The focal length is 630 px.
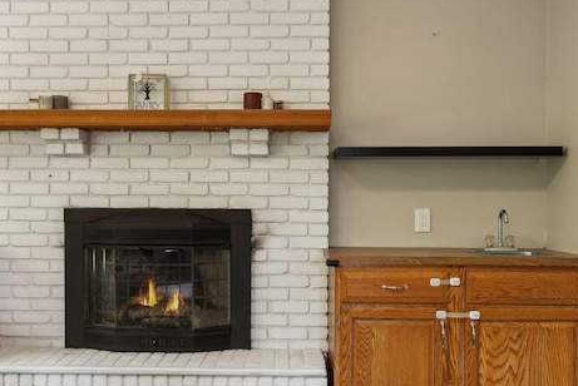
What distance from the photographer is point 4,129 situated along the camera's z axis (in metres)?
3.14

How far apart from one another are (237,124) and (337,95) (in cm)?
66

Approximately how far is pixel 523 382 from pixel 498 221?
0.89m

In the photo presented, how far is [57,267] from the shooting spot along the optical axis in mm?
3189

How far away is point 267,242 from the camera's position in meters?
3.20

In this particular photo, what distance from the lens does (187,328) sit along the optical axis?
3.09 metres

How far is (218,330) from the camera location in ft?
10.2

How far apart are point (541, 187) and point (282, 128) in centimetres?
140

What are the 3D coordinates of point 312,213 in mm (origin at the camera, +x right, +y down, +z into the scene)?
(119, 105, 3196)

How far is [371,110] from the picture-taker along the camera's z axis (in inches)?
132

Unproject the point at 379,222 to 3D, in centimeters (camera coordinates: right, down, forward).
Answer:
(47, 16, 335)

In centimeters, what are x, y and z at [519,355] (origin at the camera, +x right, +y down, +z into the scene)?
(99, 70, 274)

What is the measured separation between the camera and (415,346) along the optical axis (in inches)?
108

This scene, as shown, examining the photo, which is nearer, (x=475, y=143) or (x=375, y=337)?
(x=375, y=337)

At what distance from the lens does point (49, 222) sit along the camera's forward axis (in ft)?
10.5

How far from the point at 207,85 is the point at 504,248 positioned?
1663mm

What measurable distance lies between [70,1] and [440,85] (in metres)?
1.95

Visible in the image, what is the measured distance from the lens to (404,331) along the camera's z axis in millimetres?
2757

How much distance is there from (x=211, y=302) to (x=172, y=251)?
324 mm
